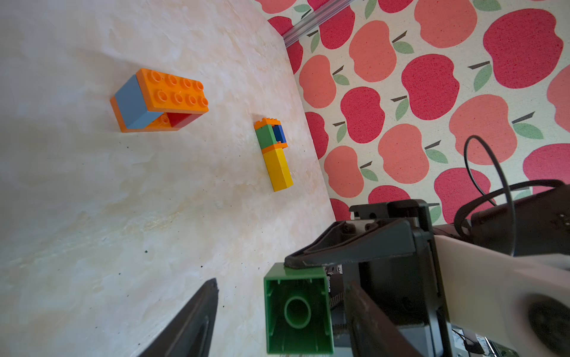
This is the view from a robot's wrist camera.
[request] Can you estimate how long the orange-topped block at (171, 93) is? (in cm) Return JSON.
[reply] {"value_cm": 6.1}
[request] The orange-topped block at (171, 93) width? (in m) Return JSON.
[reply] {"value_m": 0.034}
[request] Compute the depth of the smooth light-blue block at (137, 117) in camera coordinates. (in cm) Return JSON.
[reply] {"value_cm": 18.1}
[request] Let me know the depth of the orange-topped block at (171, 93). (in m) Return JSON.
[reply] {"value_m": 0.186}
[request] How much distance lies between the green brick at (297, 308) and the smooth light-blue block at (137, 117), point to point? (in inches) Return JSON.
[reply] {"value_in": 7.7}
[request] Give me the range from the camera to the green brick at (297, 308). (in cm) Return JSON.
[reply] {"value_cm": 9.9}
